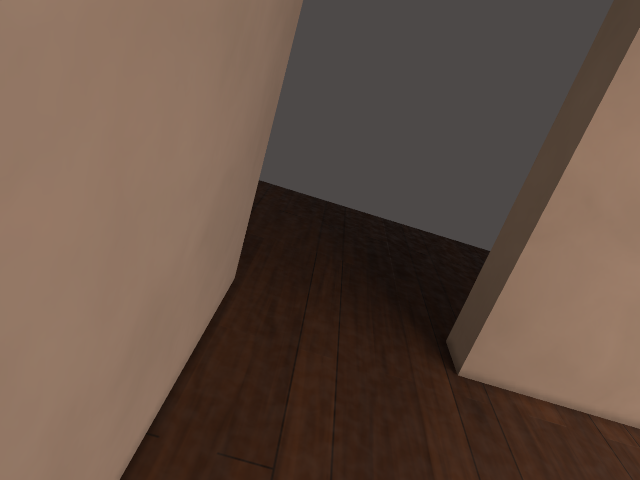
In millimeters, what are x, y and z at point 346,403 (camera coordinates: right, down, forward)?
(74, 455, 1198)

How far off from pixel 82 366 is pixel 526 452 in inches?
48.14

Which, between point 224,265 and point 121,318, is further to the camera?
point 224,265

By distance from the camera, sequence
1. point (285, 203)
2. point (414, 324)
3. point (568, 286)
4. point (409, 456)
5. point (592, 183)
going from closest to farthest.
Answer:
point (409, 456)
point (592, 183)
point (568, 286)
point (414, 324)
point (285, 203)

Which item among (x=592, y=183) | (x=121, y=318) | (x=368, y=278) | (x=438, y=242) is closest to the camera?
(x=121, y=318)

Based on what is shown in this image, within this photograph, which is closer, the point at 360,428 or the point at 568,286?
the point at 360,428

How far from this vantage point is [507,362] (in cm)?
144.7

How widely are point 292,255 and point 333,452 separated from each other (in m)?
1.04

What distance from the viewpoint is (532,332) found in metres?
1.40

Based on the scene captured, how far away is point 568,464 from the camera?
4.054 feet

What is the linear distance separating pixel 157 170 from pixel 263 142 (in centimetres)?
81.8

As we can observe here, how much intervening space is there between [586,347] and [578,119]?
0.73 m

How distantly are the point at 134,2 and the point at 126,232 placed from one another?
9.81 inches

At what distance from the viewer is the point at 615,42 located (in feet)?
3.77

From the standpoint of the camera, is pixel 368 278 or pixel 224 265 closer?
pixel 224 265

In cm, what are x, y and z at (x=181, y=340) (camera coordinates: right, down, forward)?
(-32.6, 23.6, 101.1)

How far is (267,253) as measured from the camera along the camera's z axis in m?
1.91

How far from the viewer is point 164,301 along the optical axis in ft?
2.51

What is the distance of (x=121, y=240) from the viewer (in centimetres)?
50.4

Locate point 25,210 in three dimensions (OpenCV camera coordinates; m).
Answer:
(-0.218, -0.022, 0.318)

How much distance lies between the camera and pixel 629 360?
55.53 inches

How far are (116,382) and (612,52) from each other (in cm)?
139.3

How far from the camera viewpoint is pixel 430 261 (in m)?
2.42
